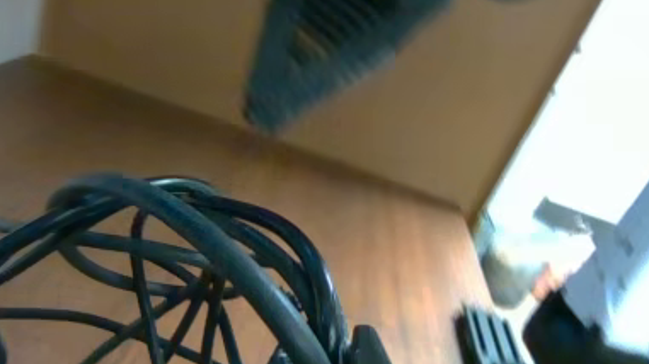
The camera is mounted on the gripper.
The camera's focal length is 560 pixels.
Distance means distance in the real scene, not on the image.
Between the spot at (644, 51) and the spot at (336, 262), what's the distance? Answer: 210.3 centimeters
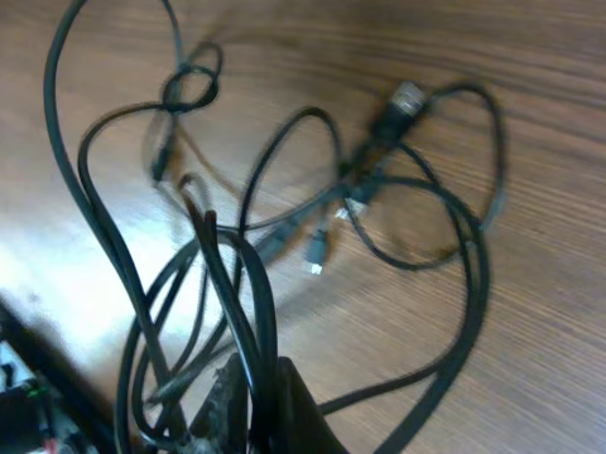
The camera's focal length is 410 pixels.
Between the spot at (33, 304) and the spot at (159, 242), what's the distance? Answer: 22.6 centimeters
